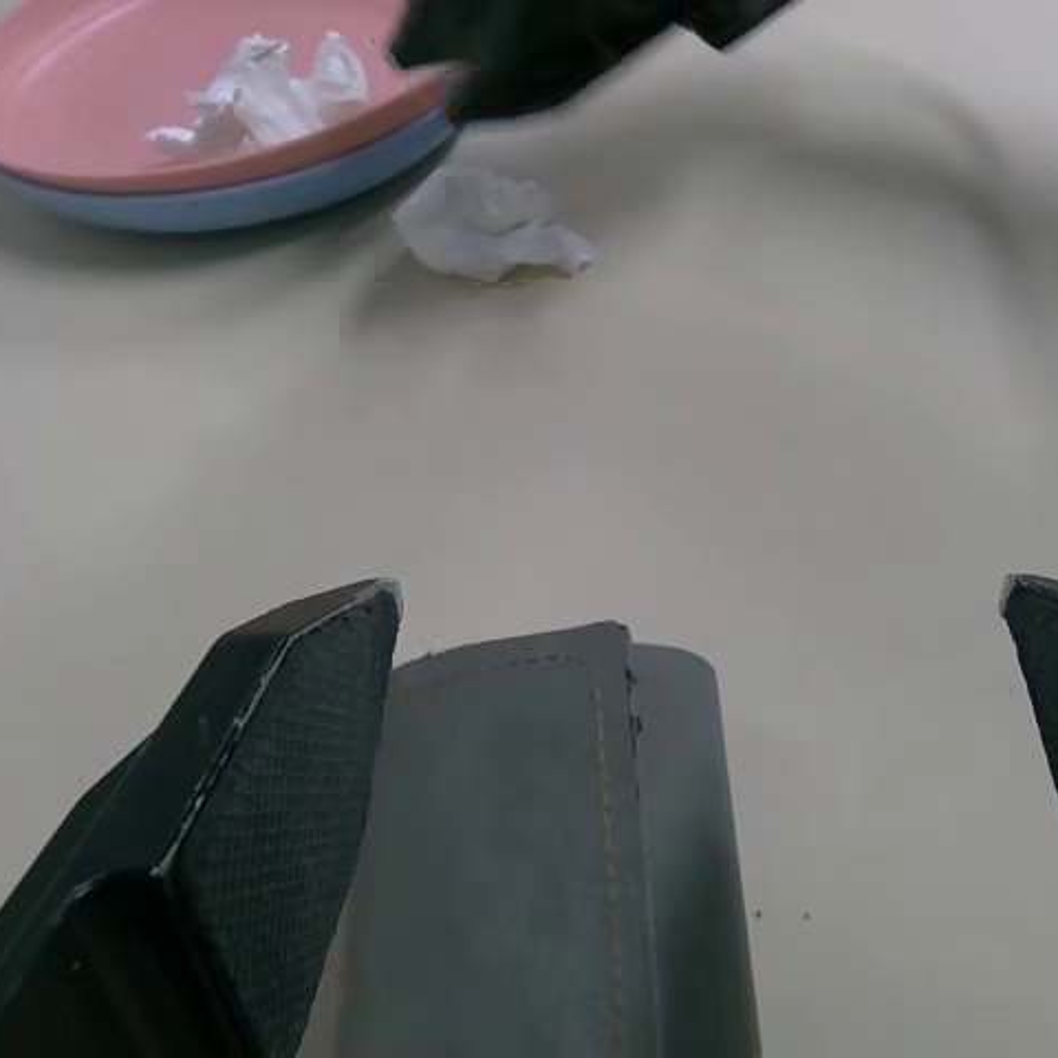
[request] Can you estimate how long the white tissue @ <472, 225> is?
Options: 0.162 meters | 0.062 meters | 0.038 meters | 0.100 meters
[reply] 0.062 meters
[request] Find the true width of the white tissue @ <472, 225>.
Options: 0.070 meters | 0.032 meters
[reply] 0.032 meters
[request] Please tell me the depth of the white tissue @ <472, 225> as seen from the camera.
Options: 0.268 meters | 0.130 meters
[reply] 0.268 meters
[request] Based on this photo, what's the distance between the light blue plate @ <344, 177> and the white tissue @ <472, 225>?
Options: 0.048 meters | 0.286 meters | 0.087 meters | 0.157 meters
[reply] 0.048 meters
